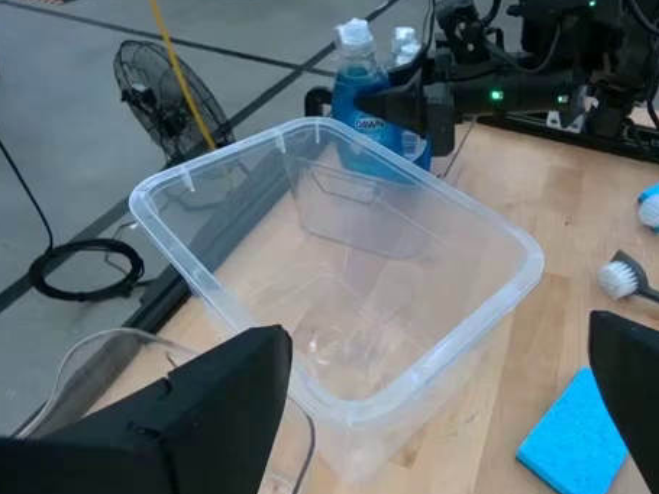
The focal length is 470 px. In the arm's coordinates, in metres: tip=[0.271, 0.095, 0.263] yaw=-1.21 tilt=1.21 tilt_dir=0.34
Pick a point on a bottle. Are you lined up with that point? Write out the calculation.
Bottle: pixel (361, 74)
Spot straight below the gripper: below the picture
Error right in the picture ≈ -0.036 m
Error up in the picture ≈ 0.384 m
Picture right, in the arm's axes = (cos(yaw), sin(yaw)) = (cos(-1.21), sin(-1.21)) = (0.353, -0.936)
Picture up, in the arm's axes = (-sin(yaw), cos(yaw)) = (0.936, 0.353)
Move = error right · picture right + error up · picture up = -0.036 · (0.353, -0.936) + 0.384 · (0.936, 0.353) = (0.347, 0.169) m
Target = tip + move = (0.271, 0.095) + (0.347, 0.169) = (0.618, 0.264) m
Distance to move = √(0.347² + 0.169²) = 0.386 m
Lined up (within 0.02 m)? 0.386 ≥ 0.02, so no
